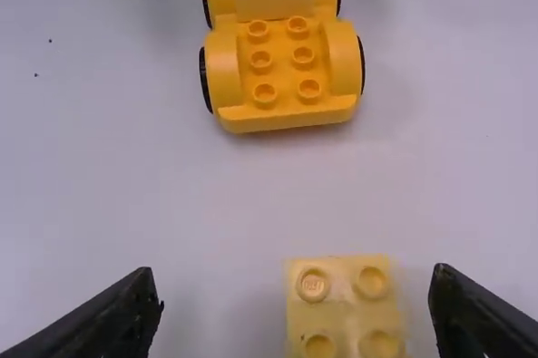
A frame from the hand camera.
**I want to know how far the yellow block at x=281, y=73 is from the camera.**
5 inches

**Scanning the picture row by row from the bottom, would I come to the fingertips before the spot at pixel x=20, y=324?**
no

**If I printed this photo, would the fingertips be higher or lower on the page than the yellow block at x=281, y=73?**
lower

